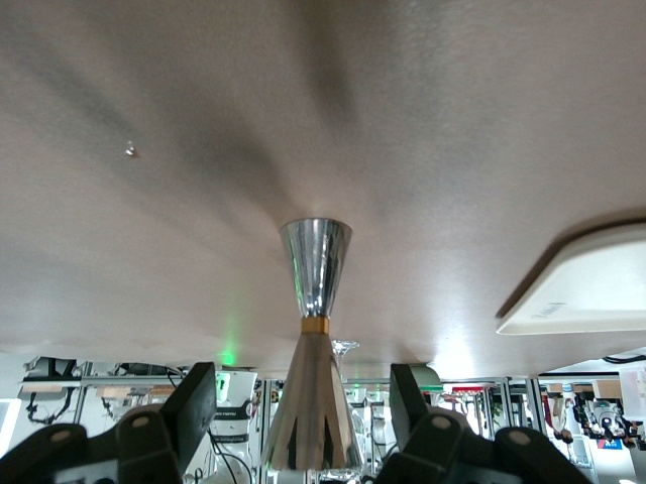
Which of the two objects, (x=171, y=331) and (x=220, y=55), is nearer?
(x=220, y=55)

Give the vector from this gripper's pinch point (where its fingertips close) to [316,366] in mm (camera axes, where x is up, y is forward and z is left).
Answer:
(10, 5, -6)

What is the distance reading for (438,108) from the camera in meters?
0.125

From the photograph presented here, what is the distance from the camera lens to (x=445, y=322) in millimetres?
467

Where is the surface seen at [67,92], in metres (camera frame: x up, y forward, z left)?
(0.047, 0.118, 0.079)

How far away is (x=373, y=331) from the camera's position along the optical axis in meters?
0.531

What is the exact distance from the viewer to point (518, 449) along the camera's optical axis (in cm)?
9.7

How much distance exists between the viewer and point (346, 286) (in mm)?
321

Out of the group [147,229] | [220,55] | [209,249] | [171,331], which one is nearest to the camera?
[220,55]

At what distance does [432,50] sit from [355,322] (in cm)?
39.1

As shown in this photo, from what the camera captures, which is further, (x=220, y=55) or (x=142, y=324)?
(x=142, y=324)

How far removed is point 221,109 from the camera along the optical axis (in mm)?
125

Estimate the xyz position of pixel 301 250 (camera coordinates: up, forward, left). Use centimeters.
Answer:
(-0.2, 20.4, 1.3)

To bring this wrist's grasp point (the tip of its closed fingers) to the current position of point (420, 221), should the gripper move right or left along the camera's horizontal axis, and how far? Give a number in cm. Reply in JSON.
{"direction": "right", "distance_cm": 5.9}

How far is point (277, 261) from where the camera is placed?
10.42 inches

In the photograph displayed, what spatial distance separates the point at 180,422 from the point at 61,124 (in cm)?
10.7

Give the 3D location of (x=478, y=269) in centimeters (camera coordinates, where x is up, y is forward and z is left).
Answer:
(-1.7, 28.0, -11.0)

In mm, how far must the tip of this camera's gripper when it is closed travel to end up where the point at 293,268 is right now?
68

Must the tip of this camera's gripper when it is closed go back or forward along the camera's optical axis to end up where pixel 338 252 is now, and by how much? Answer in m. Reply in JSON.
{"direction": "forward", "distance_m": 0.044}

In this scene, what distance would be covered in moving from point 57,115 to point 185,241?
0.361 feet

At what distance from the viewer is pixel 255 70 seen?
11.0 cm

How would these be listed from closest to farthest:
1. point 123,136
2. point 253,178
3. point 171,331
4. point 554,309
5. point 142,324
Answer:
point 123,136 < point 253,178 < point 554,309 < point 142,324 < point 171,331

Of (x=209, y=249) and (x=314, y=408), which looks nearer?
(x=314, y=408)

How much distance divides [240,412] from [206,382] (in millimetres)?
1132

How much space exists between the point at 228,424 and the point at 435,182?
117.0cm

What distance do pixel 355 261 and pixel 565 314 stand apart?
0.941 ft

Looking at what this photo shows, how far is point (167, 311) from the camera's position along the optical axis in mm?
413
